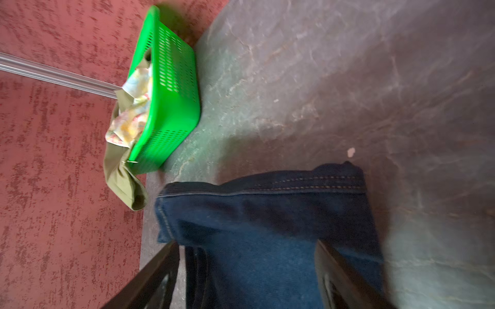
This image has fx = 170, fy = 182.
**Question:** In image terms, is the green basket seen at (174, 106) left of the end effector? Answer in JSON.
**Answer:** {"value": true}

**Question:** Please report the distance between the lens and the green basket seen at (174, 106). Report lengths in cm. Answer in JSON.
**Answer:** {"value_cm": 29.3}

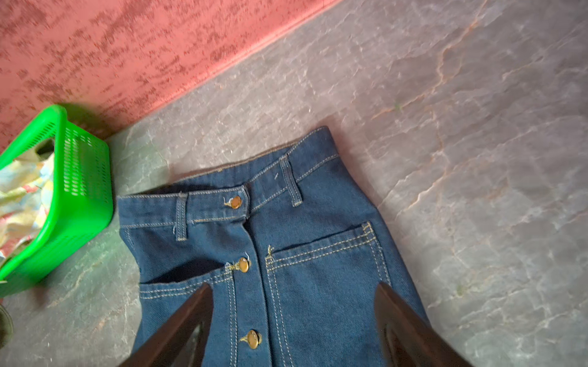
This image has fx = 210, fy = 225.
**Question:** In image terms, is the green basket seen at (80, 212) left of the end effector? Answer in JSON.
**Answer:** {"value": true}

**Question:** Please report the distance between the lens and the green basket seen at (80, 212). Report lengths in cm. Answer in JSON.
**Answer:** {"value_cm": 33.9}

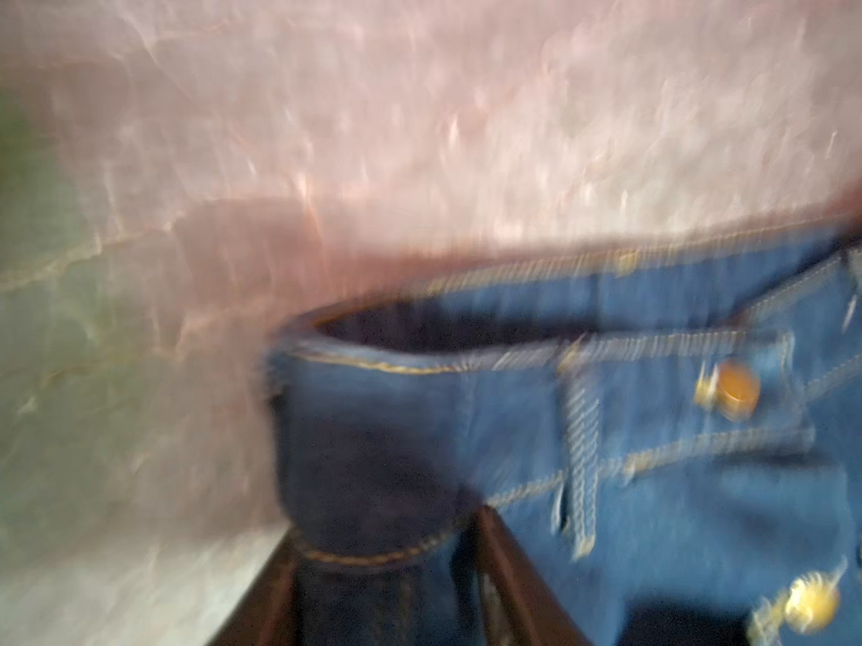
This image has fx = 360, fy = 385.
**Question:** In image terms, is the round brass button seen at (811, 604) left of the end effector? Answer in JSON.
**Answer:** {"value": false}

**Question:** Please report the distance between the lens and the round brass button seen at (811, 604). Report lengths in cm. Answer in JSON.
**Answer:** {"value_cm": 12.2}

